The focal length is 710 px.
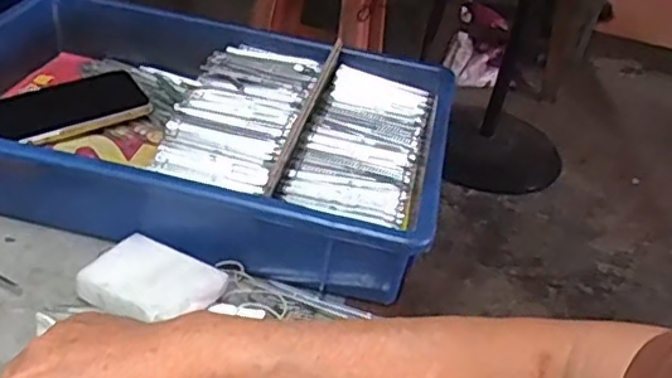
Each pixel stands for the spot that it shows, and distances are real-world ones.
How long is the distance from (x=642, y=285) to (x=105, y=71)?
1.219 metres

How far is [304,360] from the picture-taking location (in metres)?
0.334

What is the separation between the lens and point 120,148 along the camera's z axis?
0.620 m

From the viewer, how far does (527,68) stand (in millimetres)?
2173

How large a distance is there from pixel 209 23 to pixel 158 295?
1.063 feet

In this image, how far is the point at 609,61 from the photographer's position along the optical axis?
231.7 cm

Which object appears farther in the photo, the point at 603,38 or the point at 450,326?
the point at 603,38

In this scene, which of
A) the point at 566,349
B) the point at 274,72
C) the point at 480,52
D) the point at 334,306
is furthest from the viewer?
the point at 480,52

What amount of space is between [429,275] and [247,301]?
105.0 cm

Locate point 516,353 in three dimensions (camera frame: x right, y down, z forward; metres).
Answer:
(0.082, 0.075, 0.324)

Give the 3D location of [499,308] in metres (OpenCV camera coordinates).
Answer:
(0.330, 0.240, 1.438)

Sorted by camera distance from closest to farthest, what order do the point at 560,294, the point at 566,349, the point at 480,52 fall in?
the point at 566,349 → the point at 560,294 → the point at 480,52

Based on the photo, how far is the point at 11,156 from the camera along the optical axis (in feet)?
1.573

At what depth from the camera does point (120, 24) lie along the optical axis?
2.330ft

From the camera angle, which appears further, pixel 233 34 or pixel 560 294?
pixel 560 294

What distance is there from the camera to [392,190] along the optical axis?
53.6 centimetres

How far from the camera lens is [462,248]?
5.162 ft

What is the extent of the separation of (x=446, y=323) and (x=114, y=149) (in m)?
0.380

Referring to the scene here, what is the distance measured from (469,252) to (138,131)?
3.457 ft

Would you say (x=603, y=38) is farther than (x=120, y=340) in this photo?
Yes

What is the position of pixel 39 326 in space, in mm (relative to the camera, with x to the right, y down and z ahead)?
(-174, 81, 413)

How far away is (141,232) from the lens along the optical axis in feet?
1.696

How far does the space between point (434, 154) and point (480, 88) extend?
1.626 metres
